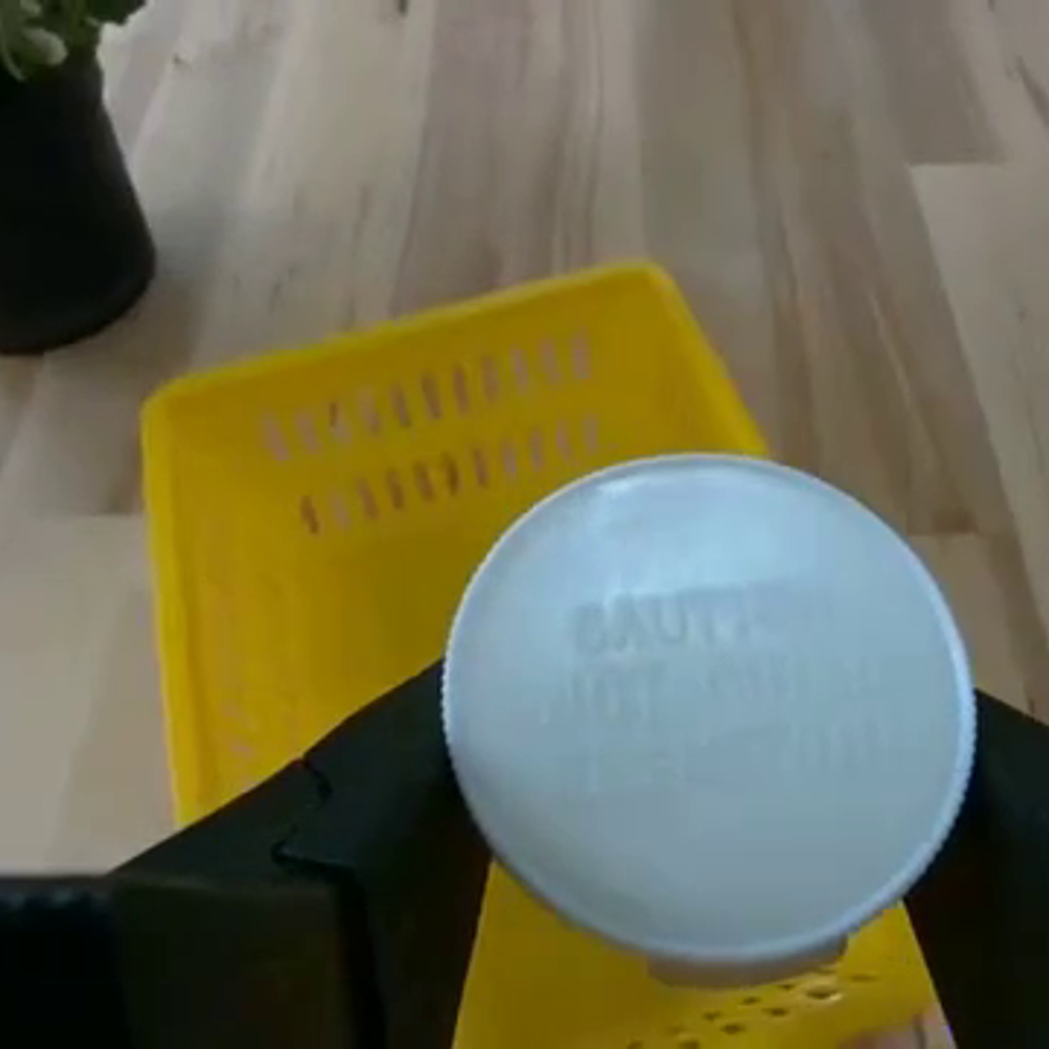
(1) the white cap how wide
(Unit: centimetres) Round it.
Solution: about 4 cm
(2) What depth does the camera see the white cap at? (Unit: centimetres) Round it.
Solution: about 8 cm
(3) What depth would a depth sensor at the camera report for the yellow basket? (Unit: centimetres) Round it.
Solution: about 21 cm
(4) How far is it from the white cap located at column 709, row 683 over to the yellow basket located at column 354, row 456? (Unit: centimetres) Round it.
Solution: about 15 cm
